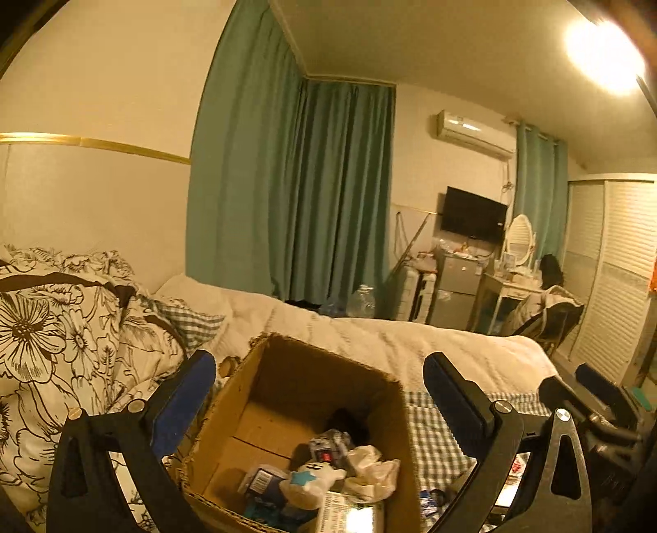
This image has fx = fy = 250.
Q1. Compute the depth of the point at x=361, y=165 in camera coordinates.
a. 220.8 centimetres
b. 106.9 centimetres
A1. a. 220.8 centimetres

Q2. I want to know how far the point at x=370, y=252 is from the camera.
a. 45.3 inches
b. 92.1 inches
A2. b. 92.1 inches

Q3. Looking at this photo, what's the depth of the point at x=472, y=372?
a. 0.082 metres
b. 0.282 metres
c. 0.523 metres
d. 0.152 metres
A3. c. 0.523 metres

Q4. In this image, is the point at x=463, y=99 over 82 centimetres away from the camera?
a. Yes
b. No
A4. a. Yes

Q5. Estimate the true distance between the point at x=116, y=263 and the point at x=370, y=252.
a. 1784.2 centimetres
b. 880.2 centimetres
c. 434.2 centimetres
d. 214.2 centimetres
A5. d. 214.2 centimetres

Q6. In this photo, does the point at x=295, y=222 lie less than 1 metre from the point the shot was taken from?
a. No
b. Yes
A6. a. No

